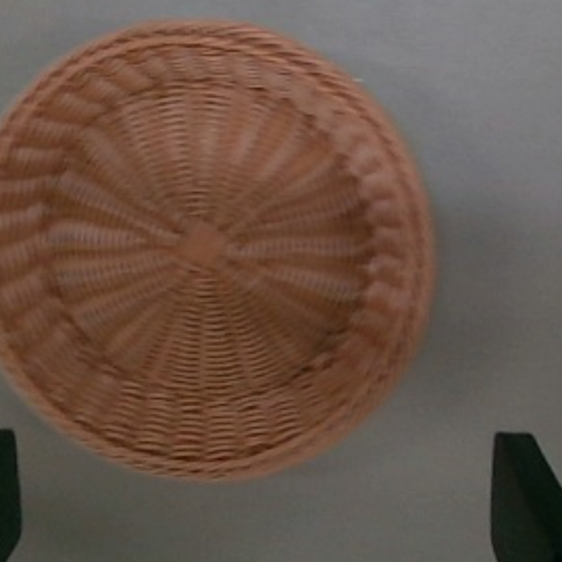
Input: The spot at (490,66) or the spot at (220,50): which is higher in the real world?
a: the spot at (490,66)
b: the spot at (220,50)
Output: b
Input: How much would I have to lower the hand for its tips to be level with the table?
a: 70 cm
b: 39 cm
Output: b
